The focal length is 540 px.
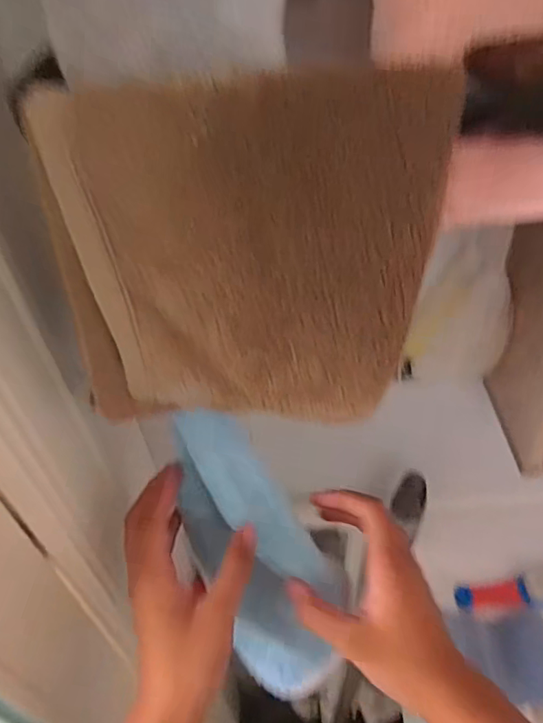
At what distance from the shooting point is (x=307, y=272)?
0.25 meters

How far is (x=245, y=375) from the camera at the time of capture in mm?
293

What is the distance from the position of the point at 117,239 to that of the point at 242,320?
0.231 ft

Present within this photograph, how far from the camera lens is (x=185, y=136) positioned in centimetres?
20.2

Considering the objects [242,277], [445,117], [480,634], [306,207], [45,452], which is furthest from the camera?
[480,634]

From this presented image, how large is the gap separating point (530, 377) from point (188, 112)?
1.024ft

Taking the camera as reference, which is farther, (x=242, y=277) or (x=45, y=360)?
(x=45, y=360)

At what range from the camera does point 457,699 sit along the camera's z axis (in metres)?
0.32

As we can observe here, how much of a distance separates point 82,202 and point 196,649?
0.876 ft

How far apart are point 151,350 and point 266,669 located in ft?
1.02

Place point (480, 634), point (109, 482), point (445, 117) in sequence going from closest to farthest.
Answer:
point (445, 117)
point (109, 482)
point (480, 634)

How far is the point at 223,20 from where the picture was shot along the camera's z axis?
7.77 inches

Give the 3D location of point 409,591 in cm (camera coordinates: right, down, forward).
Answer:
(8.8, 14.6, 34.1)

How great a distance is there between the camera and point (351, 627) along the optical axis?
0.34 metres

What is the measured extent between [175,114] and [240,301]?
0.09m

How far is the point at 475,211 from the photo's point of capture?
10.04 inches

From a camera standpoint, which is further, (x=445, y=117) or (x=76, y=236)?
(x=76, y=236)

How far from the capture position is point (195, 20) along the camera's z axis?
19.9 centimetres

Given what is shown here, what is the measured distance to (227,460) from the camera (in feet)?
1.23

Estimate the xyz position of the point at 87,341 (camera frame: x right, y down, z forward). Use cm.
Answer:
(-9.7, -1.1, 28.5)

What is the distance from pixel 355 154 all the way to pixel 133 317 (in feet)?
0.43

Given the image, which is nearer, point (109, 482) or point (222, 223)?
point (222, 223)

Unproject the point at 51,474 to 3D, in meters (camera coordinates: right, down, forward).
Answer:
(-0.130, 0.067, 0.324)
